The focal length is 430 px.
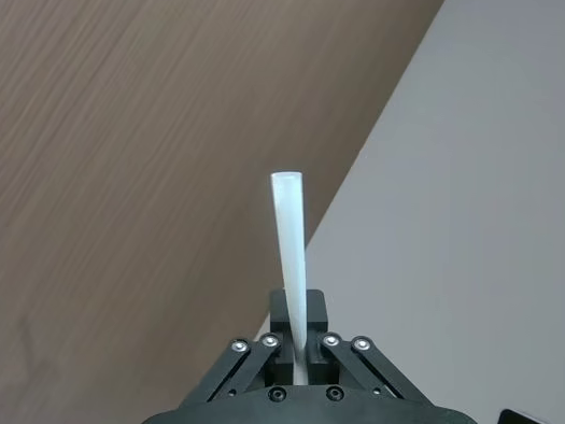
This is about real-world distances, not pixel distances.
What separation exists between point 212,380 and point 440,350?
608 mm

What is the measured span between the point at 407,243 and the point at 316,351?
1.983 feet

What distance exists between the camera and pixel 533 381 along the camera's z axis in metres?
0.602

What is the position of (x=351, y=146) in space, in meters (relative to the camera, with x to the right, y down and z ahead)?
(0.125, -0.118, 0.768)

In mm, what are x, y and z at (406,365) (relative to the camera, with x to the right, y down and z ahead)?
(199, 247, 679)

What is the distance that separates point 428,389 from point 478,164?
0.376m

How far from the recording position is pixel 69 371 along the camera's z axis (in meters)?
0.428

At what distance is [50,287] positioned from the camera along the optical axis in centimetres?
36.3

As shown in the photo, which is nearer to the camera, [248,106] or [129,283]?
[129,283]

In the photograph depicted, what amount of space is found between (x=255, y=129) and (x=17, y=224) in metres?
0.277

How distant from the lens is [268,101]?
0.503 metres

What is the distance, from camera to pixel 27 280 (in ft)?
1.117

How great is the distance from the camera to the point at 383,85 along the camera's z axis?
2.518 feet

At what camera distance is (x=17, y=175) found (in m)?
0.297

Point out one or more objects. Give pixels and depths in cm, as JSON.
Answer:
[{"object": "straw", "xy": [291, 246], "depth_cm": 15.1}]

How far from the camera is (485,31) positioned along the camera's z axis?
0.774m

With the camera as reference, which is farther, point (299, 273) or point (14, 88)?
point (14, 88)

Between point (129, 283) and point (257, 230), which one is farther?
point (257, 230)
